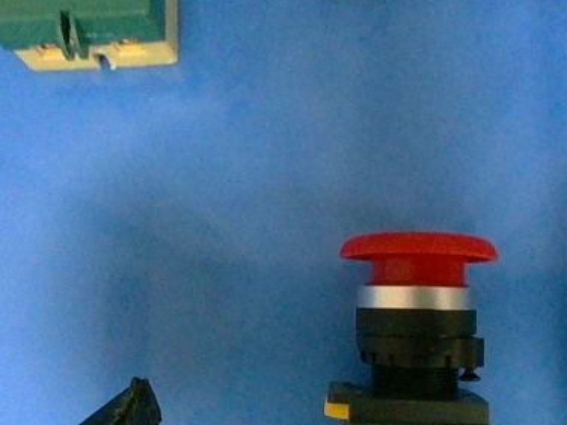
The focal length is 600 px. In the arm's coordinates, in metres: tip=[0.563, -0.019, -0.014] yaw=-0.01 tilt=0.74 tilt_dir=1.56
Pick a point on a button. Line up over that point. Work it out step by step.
Button: at (415, 422)
Spot straight below the gripper: (375, 392)
Gap right in the image ≈ 0.008 m
Gap up in the image ≈ -0.007 m
Image right, in the arm's axes = (cos(yaw), sin(yaw)) = (cos(-0.01), sin(-0.01)) = (1.000, -0.010)
Image up, in the arm's axes = (-sin(yaw), cos(yaw)) = (0.010, 1.000)
Move = gap right × image right + gap up × image up = 0.008 × (1.000, -0.010) + (-0.007) × (0.010, 1.000) = (0.008, -0.007) m
Target = tip + move = (0.563, -0.019) + (0.008, -0.007) = (0.571, -0.026) m
Distance to move = √(0.008² + (-0.007)²) = 0.011 m
Lined up before the move (within 0.02 m)? 0.011 < 0.02, so yes
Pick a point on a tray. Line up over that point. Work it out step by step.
Tray: at (231, 269)
Spot straight below the gripper: (375, 392)
Gap right in the image ≈ -0.038 m
Gap up in the image ≈ 0.034 m
Image right, in the arm's axes = (cos(yaw), sin(yaw)) = (cos(-0.01), sin(-0.01)) = (1.000, -0.010)
Image up, in the arm's axes = (-sin(yaw), cos(yaw)) = (0.010, 1.000)
Move = gap right × image right + gap up × image up = -0.038 × (1.000, -0.010) + 0.034 × (0.010, 1.000) = (-0.038, 0.034) m
Target = tip + move = (0.563, -0.019) + (-0.038, 0.034) = (0.525, 0.015) m
Distance to move = √((-0.038)² + 0.034²) = 0.051 m
Lined up before the move (within 0.02 m)? 0.051 ≥ 0.02, so no
